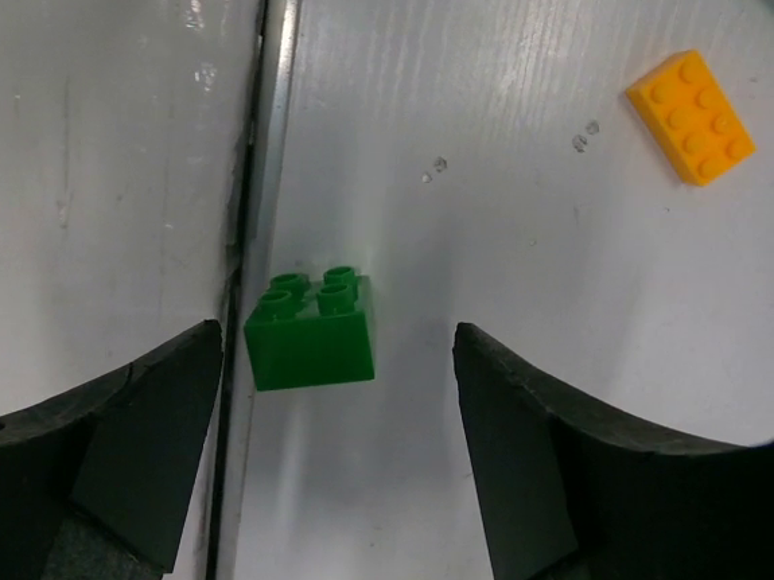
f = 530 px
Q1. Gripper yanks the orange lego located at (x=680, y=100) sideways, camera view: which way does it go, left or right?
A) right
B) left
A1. B

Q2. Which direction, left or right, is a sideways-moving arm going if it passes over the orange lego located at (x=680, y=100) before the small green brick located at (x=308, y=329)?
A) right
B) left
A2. B

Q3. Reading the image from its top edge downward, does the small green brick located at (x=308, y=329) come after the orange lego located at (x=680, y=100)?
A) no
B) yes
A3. B

